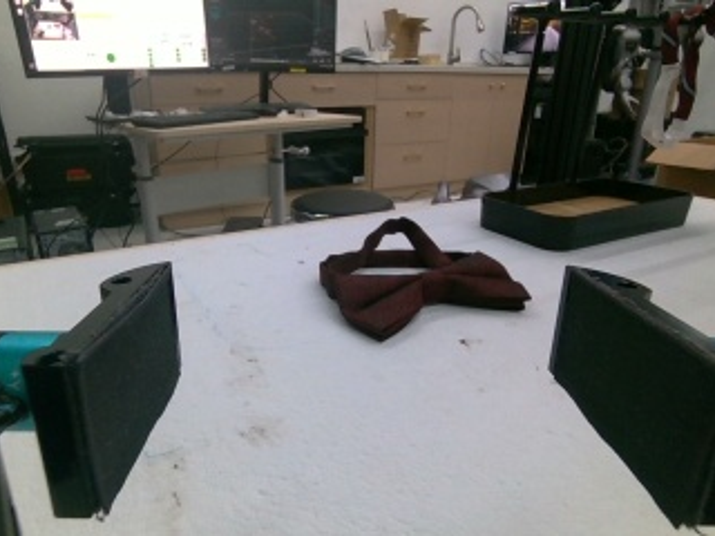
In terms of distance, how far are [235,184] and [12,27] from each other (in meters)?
1.539

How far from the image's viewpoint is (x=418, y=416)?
21.1 cm

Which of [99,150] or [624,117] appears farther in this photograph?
[624,117]

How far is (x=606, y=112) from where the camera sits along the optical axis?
3713 mm

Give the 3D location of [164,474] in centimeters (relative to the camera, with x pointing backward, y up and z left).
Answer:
(-17.3, -7.6, 7.1)

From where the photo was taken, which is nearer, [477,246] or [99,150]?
[477,246]

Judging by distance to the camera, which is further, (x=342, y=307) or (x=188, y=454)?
(x=342, y=307)

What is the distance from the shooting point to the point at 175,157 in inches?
91.53

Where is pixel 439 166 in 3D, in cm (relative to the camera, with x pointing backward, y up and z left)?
(-326.3, 67.2, -53.1)

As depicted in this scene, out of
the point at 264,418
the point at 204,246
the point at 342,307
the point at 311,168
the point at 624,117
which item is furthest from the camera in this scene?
the point at 624,117

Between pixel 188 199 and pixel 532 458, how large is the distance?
1.885 metres

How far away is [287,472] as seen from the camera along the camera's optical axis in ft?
0.582

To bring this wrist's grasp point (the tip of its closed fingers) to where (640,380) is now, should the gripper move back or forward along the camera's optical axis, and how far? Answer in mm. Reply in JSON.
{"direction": "back", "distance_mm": 35}

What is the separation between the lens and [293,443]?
192 millimetres

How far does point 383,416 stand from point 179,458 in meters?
0.085

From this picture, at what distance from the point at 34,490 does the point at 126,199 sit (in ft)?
8.514

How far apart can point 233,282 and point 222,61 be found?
1701 mm

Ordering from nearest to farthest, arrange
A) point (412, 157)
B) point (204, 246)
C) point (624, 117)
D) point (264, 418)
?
1. point (264, 418)
2. point (204, 246)
3. point (412, 157)
4. point (624, 117)

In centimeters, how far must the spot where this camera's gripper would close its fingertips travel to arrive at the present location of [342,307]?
17.6

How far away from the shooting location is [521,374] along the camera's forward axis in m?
0.245

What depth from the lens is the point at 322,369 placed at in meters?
0.241

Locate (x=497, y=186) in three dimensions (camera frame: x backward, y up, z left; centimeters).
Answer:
(-247.4, 40.6, -68.7)

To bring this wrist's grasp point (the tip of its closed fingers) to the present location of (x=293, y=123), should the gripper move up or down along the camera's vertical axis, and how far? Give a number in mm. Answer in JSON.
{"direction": "up", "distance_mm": 479}

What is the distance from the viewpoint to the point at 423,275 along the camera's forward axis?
1.000 ft

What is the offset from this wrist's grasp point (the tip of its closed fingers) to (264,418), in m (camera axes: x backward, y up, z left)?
(-0.091, -0.057, 0.040)

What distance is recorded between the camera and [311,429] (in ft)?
0.655

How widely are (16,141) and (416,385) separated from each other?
2.702m
